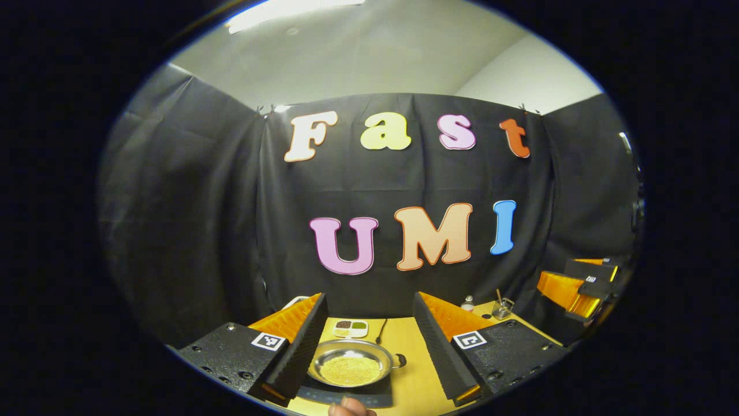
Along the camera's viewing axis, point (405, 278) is 0.751 m out.
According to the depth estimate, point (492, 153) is 0.697 m from the camera.
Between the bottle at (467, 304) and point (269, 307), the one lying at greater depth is point (269, 307).
